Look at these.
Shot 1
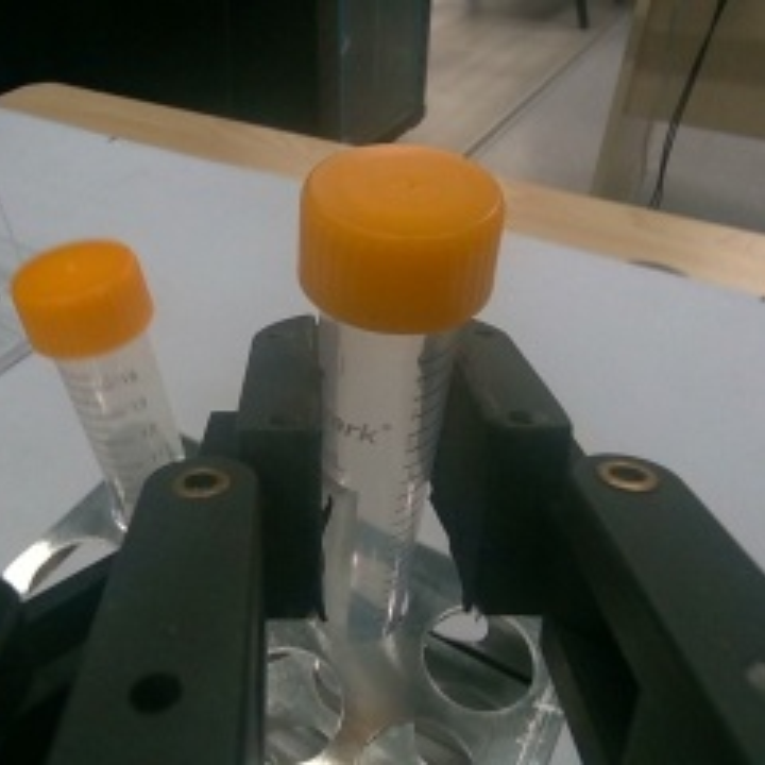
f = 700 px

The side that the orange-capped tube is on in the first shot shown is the left.
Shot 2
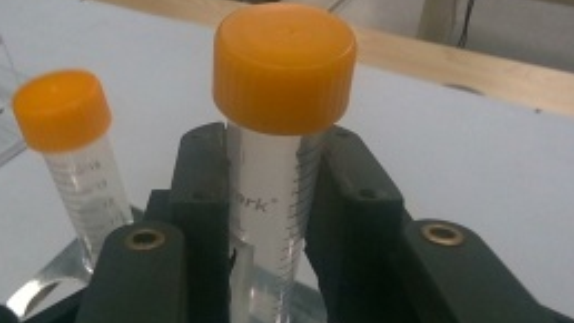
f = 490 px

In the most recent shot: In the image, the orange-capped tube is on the left.
